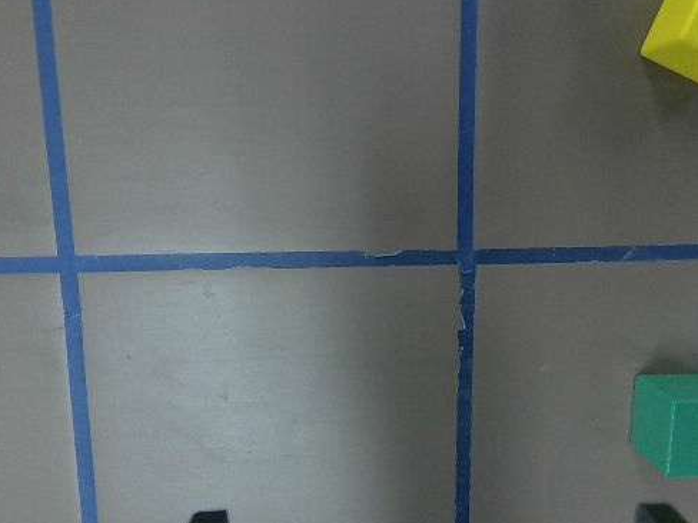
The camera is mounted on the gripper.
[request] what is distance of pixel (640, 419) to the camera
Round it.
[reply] Around 42 cm
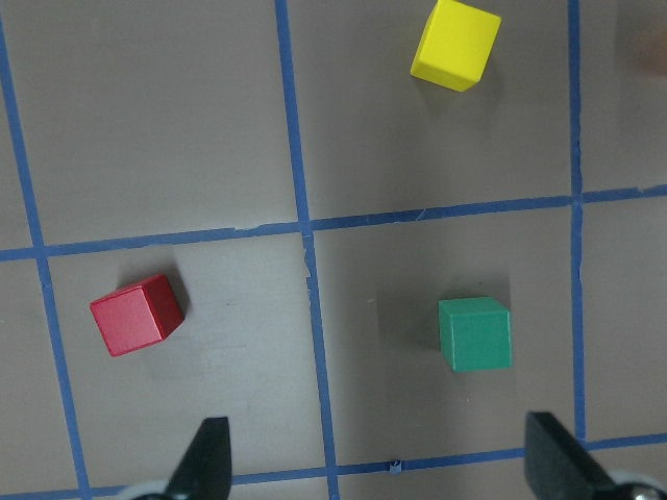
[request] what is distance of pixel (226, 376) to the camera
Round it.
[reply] Around 46 cm
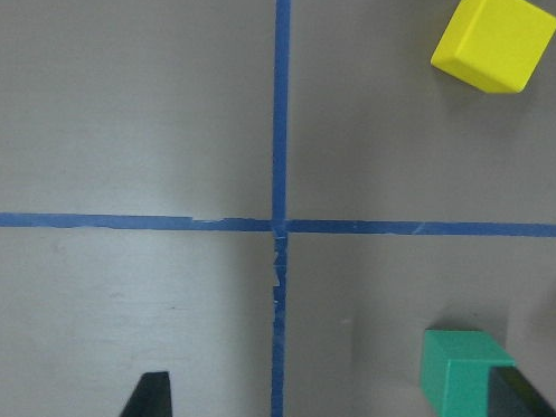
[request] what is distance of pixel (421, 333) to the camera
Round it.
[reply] Around 40 cm
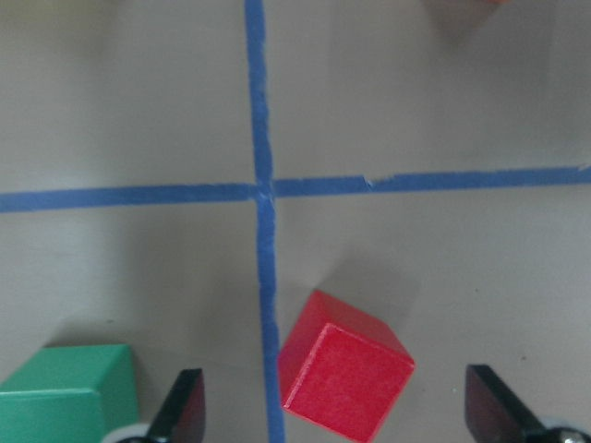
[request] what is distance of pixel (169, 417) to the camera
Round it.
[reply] Around 11 cm
